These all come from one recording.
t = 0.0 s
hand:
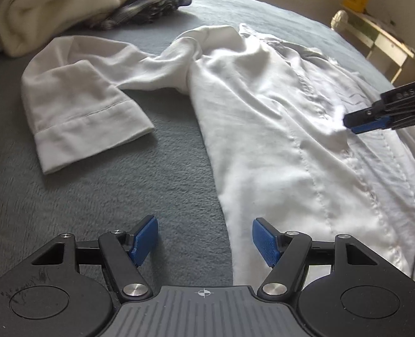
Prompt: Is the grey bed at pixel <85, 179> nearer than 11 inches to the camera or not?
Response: Yes.

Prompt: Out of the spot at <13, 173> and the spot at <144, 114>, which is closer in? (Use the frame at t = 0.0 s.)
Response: The spot at <13, 173>.

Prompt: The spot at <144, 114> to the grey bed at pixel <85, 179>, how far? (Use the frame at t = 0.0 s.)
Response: Roughly 3.3 inches.

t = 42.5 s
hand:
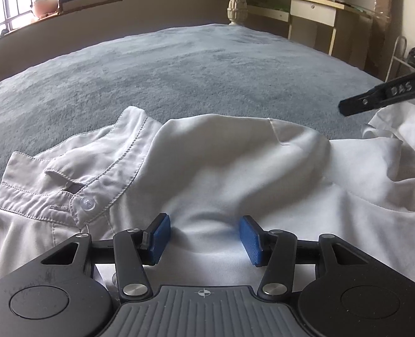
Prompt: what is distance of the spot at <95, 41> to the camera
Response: Roughly 42.5 inches.

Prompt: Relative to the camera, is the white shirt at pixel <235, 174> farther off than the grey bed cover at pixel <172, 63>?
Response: No.

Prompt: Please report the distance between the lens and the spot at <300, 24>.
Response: Roughly 41.3 inches.

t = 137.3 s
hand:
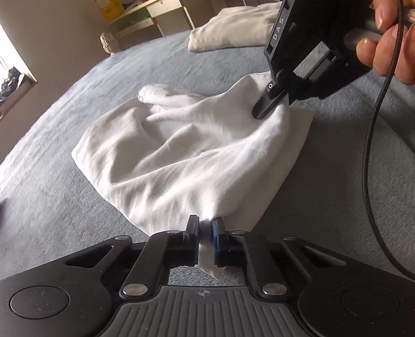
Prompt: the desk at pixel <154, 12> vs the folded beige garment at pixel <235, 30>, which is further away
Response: The desk.

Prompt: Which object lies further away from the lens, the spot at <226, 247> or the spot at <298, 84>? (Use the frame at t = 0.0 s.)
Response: The spot at <298, 84>.

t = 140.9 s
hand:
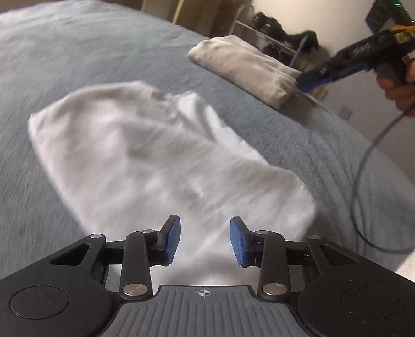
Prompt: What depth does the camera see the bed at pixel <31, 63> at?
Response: Roughly 12.0 inches.

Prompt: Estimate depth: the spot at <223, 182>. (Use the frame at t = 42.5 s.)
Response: Roughly 7.1 inches.

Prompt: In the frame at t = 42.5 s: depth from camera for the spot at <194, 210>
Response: Roughly 6.4 inches.

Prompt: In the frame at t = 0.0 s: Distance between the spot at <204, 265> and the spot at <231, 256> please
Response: Roughly 0.8 inches.

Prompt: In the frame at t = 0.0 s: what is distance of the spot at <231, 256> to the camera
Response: Roughly 6.3 inches.

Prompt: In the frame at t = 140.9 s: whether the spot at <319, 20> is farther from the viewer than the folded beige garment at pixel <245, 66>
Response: Yes.

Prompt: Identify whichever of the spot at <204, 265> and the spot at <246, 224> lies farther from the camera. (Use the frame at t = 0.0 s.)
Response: The spot at <246, 224>.

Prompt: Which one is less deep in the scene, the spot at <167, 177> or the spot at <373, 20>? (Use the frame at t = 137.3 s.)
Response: The spot at <373, 20>.

